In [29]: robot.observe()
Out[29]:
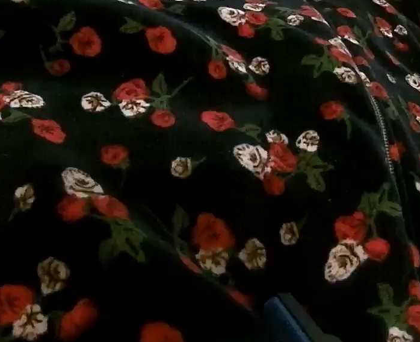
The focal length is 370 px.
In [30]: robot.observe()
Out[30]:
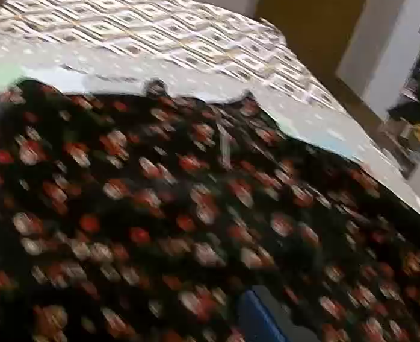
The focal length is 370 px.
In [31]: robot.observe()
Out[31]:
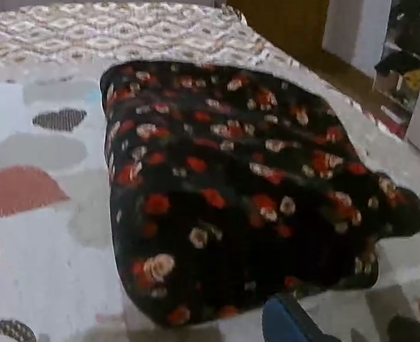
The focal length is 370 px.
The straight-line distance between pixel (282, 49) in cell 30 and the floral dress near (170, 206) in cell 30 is 1.025 metres.
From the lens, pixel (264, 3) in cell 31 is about 2.934 metres away.
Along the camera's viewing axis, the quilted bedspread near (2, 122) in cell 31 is 0.447 metres out.
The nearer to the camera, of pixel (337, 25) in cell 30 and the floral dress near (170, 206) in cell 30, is the floral dress near (170, 206) in cell 30.
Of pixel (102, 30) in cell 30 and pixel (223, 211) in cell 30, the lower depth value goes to pixel (223, 211) in cell 30.
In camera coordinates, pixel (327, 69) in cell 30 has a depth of 3.313 metres.
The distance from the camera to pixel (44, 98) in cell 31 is 0.526 metres.
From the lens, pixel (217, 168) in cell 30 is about 0.422 metres away.
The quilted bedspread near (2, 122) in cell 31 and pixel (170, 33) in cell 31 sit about 0.674 metres from each other.
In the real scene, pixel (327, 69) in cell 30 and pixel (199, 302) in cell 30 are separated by 3.414 metres, point to point.
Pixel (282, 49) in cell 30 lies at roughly 1.201 metres from the camera.
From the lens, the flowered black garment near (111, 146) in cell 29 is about 0.131 metres away.
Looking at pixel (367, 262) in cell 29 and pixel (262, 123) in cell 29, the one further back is pixel (262, 123) in cell 29.
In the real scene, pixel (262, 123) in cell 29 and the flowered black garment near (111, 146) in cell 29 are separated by 0.063 metres, point to point.
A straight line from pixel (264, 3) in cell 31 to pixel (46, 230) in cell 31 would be 3.089 metres long.
